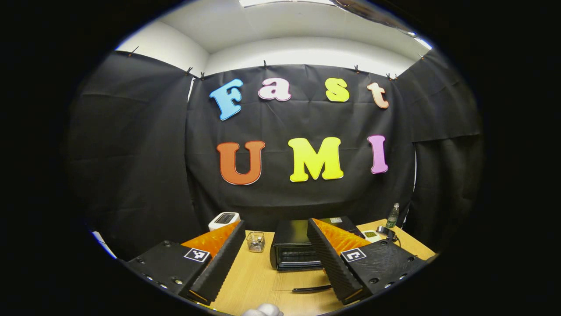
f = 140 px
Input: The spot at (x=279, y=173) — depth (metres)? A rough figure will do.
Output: I'd say 0.78 metres.
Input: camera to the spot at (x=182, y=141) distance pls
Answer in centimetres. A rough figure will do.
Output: I'd say 73 centimetres.
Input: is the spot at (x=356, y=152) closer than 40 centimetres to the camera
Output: No.
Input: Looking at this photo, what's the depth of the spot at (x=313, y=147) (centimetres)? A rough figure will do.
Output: Somewhere near 79 centimetres.
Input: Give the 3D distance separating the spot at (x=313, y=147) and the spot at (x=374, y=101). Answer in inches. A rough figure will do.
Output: Straight line: 25 inches.
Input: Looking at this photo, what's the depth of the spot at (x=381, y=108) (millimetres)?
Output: 733 millimetres, roughly.
